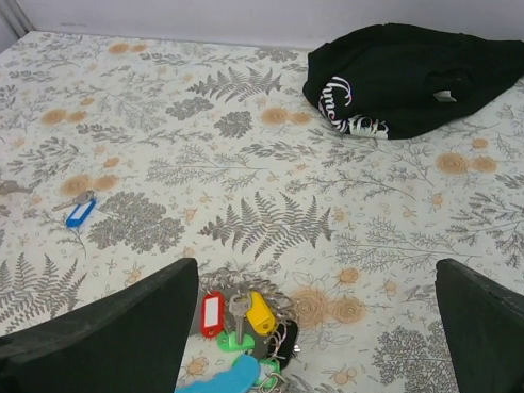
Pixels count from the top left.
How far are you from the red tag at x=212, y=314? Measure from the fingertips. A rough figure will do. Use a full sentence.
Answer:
The gap between the jaw tips and the red tag at x=212, y=314 is about 0.29m.
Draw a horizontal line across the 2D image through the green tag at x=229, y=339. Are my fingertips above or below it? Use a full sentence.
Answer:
The fingertips appear above the green tag at x=229, y=339 in the 2D image.
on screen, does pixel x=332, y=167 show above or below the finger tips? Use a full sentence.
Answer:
Pixel x=332, y=167 appears above the finger tips in the picture.
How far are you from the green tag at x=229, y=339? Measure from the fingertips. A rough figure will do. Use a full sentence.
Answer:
The gap between the jaw tips and the green tag at x=229, y=339 is about 0.28m.
